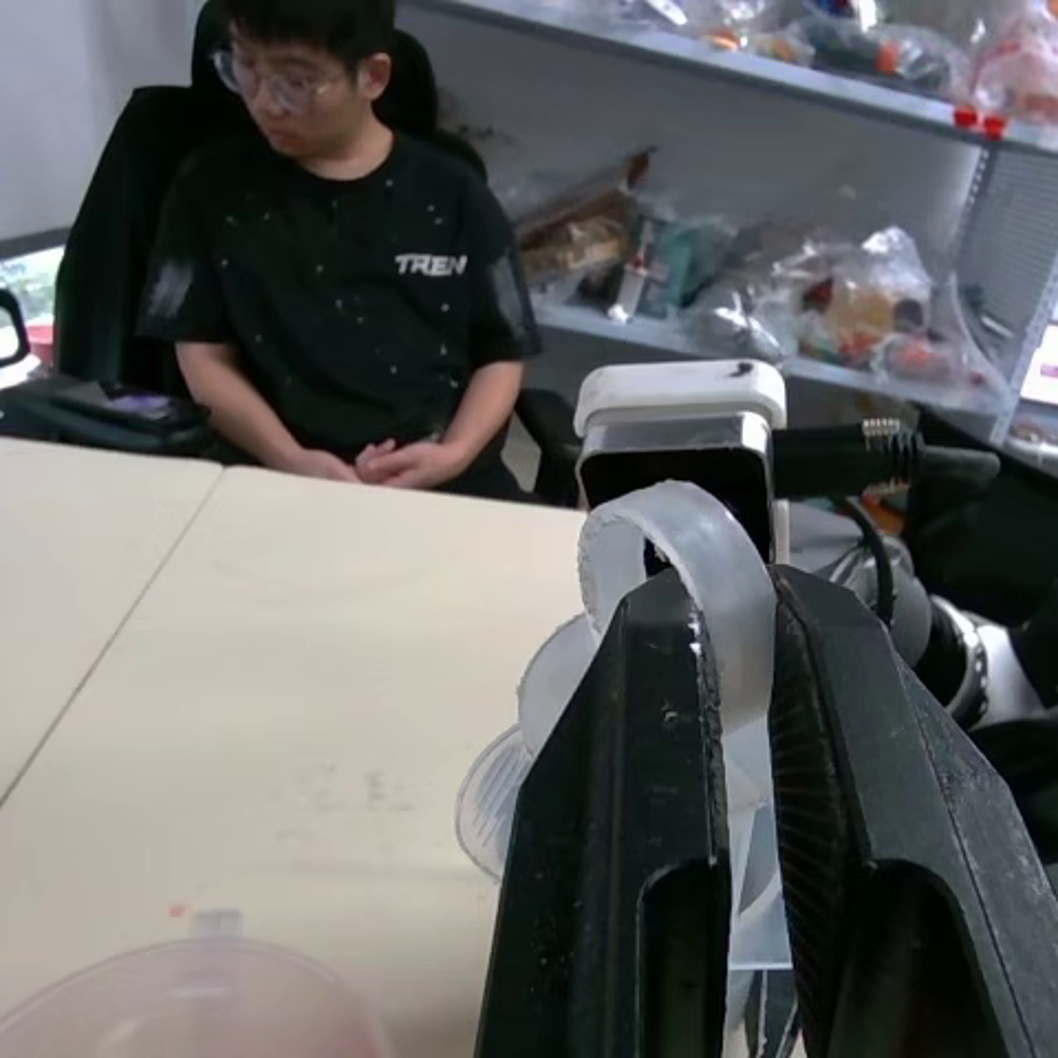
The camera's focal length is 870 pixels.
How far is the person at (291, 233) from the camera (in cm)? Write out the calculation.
True size ≈ 41.3 cm
Opposite edges: (160, 220), (516, 257)
Size in pixels = √((516 - 160)² + (257 - 220)²) = 358 px
Depth = focal length · true size / size in pixels = 870 · 41.3 / 358 = 100.4 cm
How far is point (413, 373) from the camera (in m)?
1.061
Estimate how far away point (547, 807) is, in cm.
6.7
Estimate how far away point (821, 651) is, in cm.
7.8
